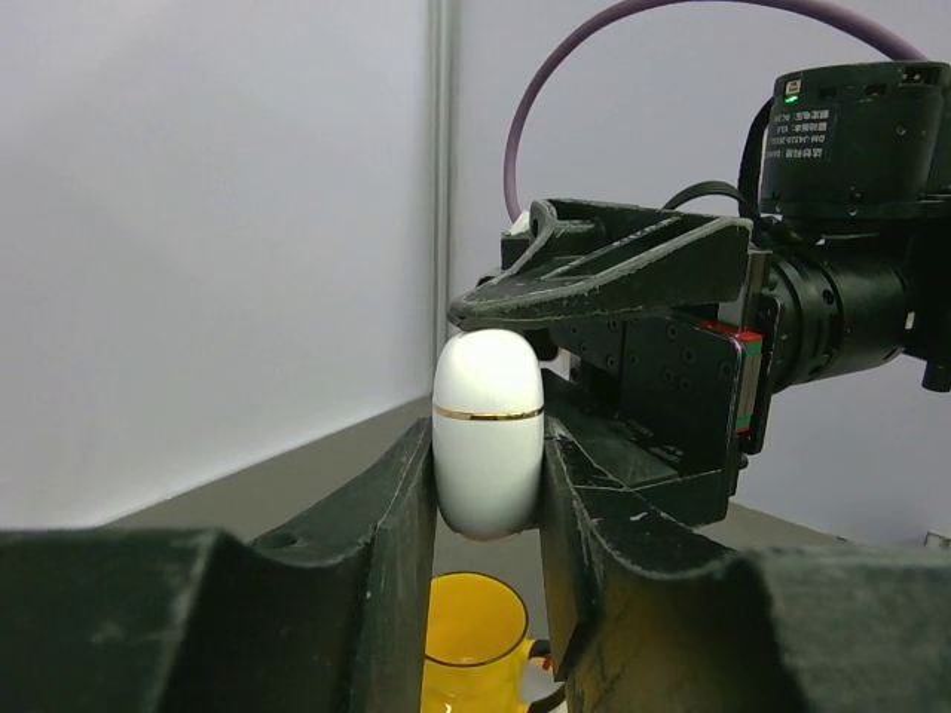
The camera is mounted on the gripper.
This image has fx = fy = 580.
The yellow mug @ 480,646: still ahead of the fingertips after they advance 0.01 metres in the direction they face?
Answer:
yes
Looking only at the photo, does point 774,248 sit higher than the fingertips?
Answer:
yes
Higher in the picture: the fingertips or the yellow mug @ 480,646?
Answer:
the fingertips
